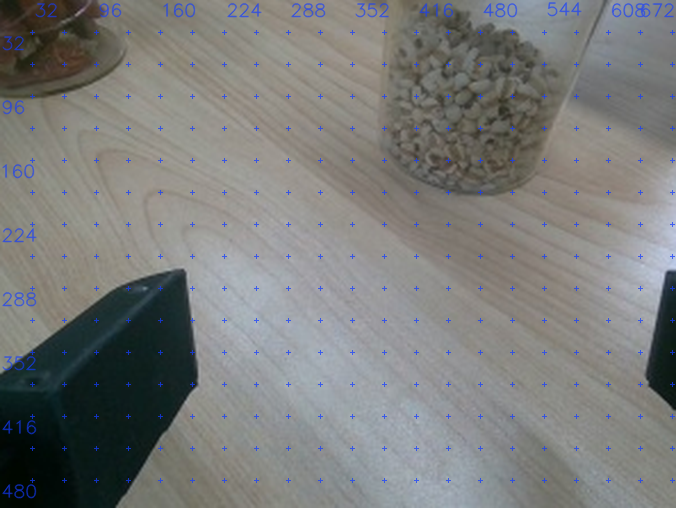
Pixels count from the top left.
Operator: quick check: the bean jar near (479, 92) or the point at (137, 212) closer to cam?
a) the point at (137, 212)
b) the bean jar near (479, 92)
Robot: b)
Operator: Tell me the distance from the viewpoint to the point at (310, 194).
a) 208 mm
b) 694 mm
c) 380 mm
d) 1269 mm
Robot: a)
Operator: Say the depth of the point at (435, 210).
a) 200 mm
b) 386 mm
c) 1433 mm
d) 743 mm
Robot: a)
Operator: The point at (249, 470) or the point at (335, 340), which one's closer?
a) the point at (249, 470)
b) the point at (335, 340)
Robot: a)
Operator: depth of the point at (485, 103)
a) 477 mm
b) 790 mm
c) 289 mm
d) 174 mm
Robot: d)
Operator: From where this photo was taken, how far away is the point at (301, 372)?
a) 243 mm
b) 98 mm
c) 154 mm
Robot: c)
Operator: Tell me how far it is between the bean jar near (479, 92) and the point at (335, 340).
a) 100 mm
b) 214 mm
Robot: a)
